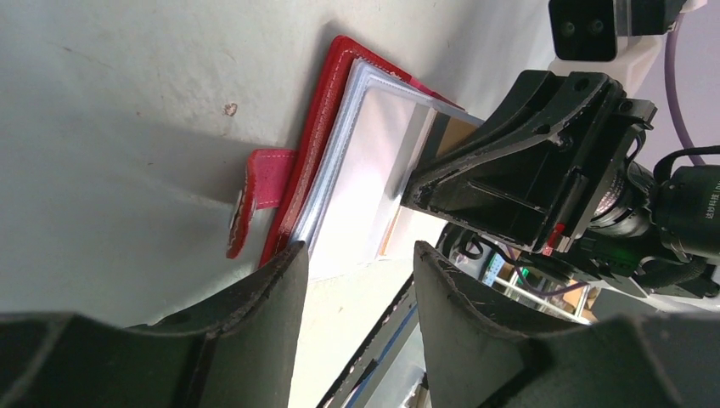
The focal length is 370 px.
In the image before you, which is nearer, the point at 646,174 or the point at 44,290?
the point at 44,290

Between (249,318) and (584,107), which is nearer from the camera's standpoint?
(249,318)

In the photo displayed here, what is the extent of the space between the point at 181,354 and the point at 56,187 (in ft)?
0.17

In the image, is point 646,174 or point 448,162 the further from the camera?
point 646,174

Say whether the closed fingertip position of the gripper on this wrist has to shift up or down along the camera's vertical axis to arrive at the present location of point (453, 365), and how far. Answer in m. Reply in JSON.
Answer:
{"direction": "down", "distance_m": 0.018}

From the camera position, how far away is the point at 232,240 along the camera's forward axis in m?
0.12

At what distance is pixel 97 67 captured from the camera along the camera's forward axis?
0.229 feet

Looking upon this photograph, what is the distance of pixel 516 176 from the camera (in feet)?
0.66

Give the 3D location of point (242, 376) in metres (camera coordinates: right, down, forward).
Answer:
(-0.023, 0.033, 0.070)

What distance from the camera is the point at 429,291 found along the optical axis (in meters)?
0.11

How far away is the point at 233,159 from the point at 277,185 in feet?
0.07

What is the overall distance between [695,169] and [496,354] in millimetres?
250

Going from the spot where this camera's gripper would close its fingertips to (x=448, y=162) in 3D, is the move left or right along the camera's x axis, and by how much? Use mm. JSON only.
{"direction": "right", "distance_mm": 47}

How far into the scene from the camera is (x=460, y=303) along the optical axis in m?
0.08

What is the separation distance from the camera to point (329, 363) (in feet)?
0.84

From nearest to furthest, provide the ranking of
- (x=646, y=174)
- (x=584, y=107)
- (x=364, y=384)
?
(x=584, y=107), (x=646, y=174), (x=364, y=384)

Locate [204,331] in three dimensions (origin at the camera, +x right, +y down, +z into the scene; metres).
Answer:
(-0.026, 0.020, 0.059)

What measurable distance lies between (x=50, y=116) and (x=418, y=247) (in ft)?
0.35

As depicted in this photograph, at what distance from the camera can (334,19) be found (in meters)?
0.12

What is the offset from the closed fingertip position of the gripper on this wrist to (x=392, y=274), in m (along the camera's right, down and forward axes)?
(0.026, 0.038, 0.144)

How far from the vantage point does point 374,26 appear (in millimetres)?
138

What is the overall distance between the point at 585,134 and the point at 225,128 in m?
0.18

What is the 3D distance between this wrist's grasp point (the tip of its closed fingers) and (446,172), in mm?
68

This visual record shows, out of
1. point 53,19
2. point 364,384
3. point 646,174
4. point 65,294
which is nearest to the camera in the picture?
point 53,19

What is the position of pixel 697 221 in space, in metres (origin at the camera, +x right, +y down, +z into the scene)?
(0.192, 0.009, 0.207)

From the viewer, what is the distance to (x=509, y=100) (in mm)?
222

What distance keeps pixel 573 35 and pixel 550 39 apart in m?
0.26
